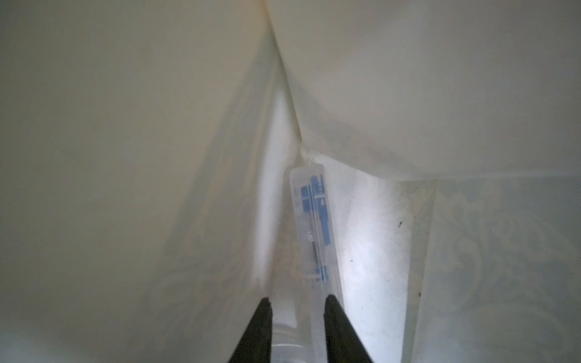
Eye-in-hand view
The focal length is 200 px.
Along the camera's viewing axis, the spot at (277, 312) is 18 centimeters out.
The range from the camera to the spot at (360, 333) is 25 centimeters.
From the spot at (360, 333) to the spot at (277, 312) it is 14 centimeters.
